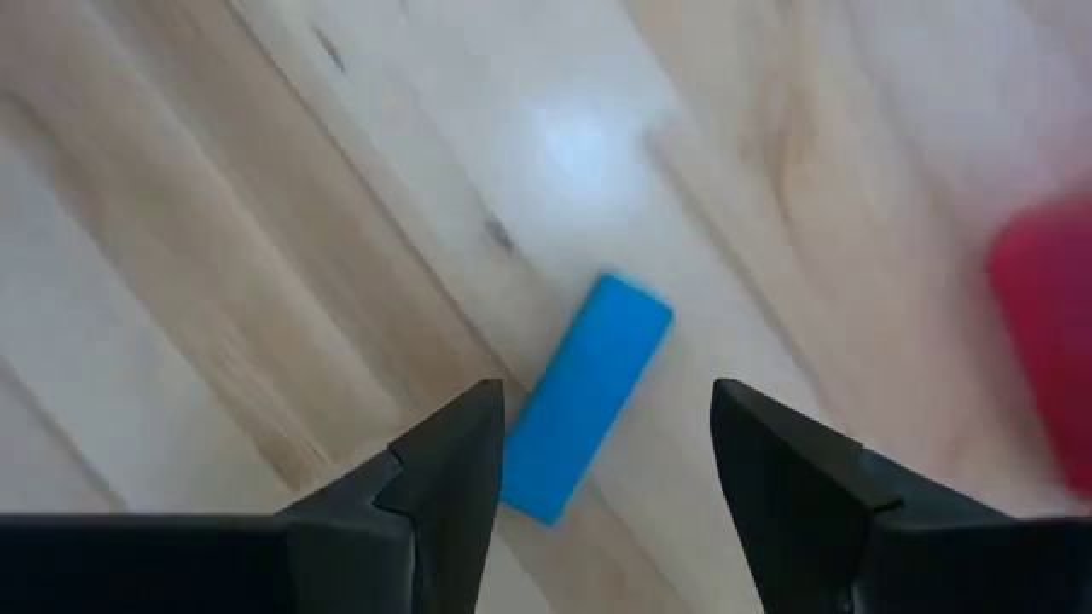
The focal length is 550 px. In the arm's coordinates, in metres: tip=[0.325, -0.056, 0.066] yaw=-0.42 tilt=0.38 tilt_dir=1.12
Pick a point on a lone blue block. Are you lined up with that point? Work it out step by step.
Lone blue block: at (586, 396)
Going straight down, the gripper lands at: (592, 375)
Gap right in the image ≈ -0.003 m
Gap up in the image ≈ -0.007 m
Image right, in the arm's axes = (cos(yaw), sin(yaw)) = (cos(-0.42), sin(-0.42)) = (0.913, -0.408)
Image up, in the arm's axes = (-sin(yaw), cos(yaw)) = (0.408, 0.913)
Move = gap right · image right + gap up · image up = -0.003 · (0.913, -0.408) + (-0.007) · (0.408, 0.913) = (-0.006, -0.005) m
Goal = tip + move = (0.325, -0.056) + (-0.006, -0.005) = (0.319, -0.061) m
Distance to move = √((-0.006)² + (-0.005)²) = 0.008 m
Lined up (within 0.02 m)? 0.008 < 0.02, so yes
